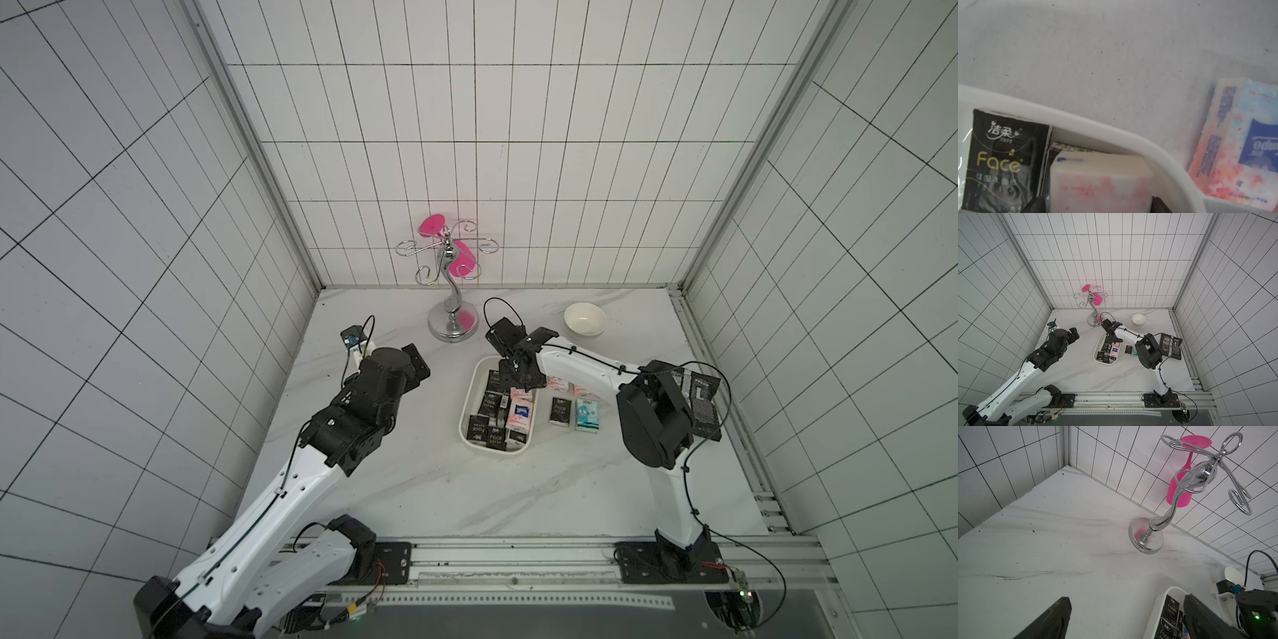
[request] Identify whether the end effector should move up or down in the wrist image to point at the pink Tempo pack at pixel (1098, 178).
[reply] up
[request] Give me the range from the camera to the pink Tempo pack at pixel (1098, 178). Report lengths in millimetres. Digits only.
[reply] 76
